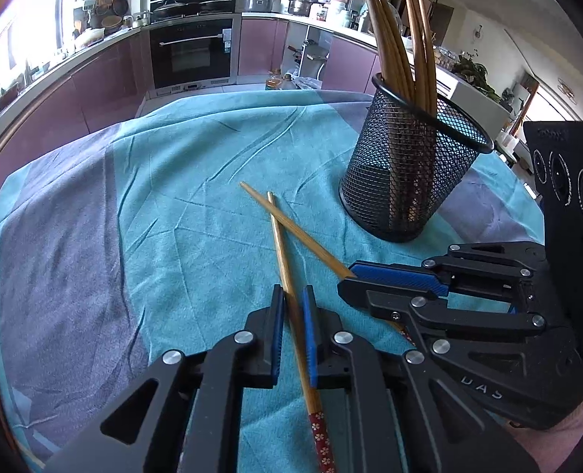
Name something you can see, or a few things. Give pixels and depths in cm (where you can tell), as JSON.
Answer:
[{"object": "teal cloth", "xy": [176, 217], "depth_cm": 14.5}, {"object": "black mesh holder", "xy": [403, 171]}, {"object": "oven", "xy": [193, 52], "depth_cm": 146.1}]

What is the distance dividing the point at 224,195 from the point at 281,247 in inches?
2.33

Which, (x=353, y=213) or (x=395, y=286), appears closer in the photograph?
(x=395, y=286)

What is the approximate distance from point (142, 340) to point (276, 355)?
0.080 meters

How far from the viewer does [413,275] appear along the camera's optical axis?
11.1 centimetres

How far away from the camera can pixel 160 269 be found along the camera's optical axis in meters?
0.123

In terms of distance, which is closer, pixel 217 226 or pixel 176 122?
pixel 217 226

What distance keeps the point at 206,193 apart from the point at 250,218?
0.040 meters

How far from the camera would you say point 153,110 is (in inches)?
60.27

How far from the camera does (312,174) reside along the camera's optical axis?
0.187 m

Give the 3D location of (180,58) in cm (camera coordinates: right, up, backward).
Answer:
(-100.0, 159.6, -145.4)

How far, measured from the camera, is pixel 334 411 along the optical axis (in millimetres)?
93

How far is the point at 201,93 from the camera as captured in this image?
1728 millimetres

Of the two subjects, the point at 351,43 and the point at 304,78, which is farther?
the point at 304,78

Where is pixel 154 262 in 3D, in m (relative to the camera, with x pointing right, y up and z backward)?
(-0.084, -0.016, -0.124)

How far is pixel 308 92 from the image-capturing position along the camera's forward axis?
0.267 m

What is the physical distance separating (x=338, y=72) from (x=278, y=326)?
1325mm

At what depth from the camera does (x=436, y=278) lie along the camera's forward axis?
0.104 m
